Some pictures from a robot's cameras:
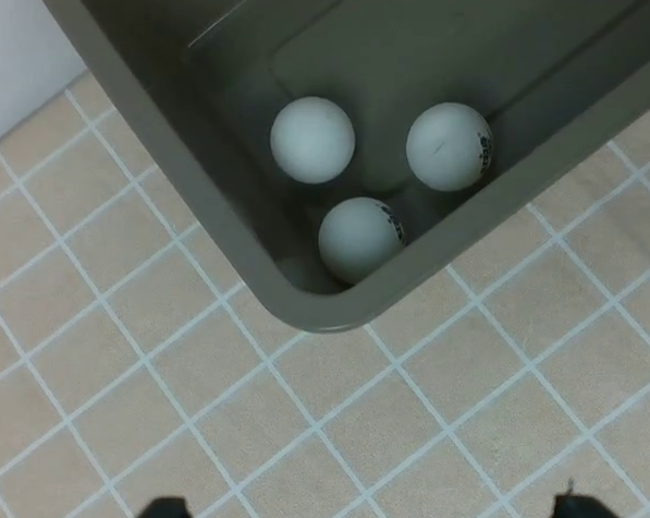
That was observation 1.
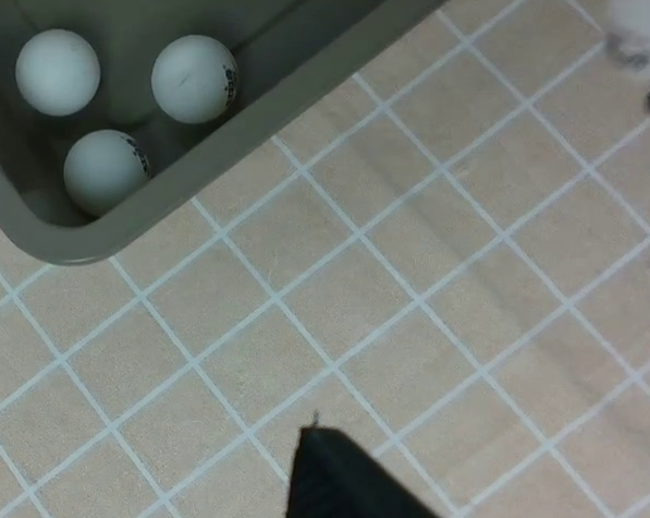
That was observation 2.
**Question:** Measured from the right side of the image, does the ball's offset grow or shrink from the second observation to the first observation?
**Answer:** shrink

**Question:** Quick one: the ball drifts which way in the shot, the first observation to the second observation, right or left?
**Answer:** left

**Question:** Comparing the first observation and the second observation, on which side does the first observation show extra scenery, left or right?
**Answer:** left

